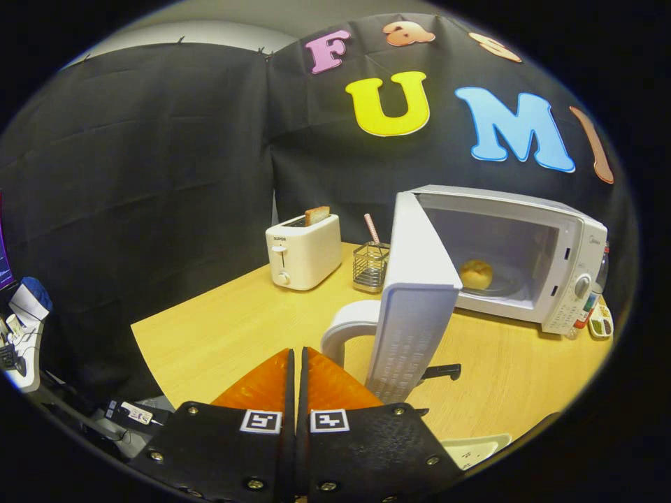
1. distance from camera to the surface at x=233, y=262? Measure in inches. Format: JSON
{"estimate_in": 35.5}
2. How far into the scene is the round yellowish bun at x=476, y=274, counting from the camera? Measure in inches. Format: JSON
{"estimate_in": 15.1}
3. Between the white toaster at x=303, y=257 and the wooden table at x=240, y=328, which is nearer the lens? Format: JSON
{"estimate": "wooden table"}
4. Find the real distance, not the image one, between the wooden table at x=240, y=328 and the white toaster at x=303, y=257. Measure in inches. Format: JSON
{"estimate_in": 8.8}
